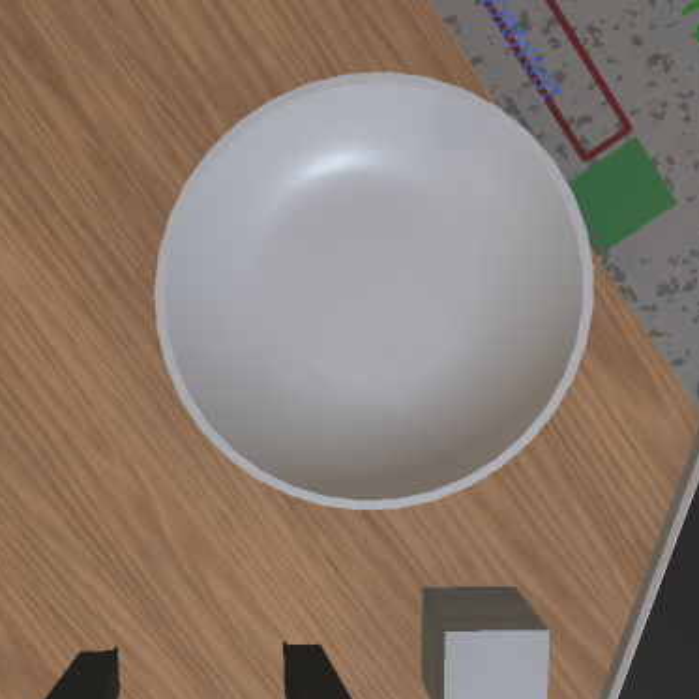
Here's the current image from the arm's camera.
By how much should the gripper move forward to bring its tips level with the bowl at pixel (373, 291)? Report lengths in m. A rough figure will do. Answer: about 0.09 meters
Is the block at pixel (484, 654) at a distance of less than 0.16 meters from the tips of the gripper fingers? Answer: yes
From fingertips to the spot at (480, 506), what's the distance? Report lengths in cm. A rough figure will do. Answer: about 13 centimeters
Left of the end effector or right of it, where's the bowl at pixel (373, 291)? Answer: right
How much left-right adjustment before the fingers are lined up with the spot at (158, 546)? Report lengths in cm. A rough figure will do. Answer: 2 centimeters left
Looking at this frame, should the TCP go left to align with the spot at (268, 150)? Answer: no
